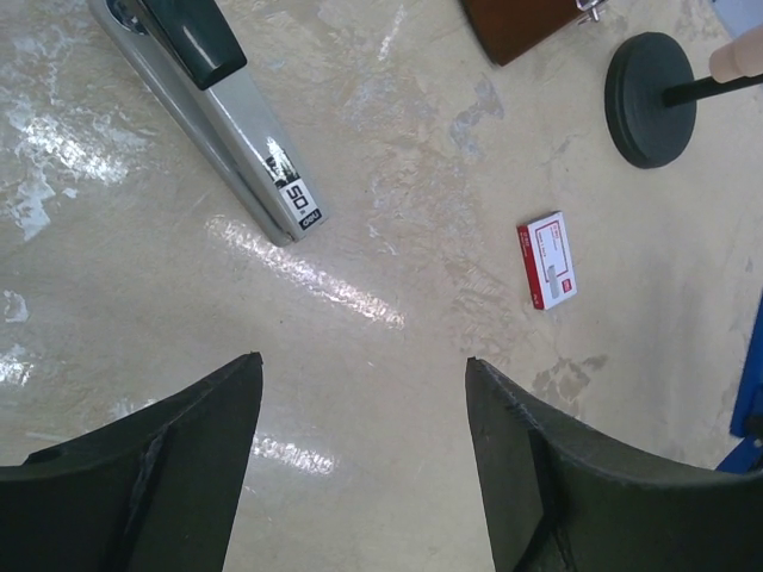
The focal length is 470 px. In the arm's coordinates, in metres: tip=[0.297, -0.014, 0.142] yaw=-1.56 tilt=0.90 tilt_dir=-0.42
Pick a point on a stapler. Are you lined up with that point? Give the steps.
Stapler: pixel (181, 47)
Going straight down, the gripper lands at: (262, 322)
Gap right in the image ≈ -0.046 m
Gap up in the image ≈ 0.119 m
Image right, in the arm's axes = (cos(yaw), sin(yaw)) = (cos(-1.56), sin(-1.56)) = (0.011, -1.000)
Image up, in the arm's axes = (-sin(yaw), cos(yaw)) = (1.000, 0.011)
Move = gap right × image right + gap up × image up = -0.046 × (0.011, -1.000) + 0.119 × (1.000, 0.011) = (0.118, 0.047) m
New position = tip + move = (0.297, -0.014) + (0.118, 0.047) = (0.415, 0.033) m
Distance to move = √(0.118² + 0.047²) = 0.127 m
Lined up (within 0.02 m)? 0.127 ≥ 0.02, so no
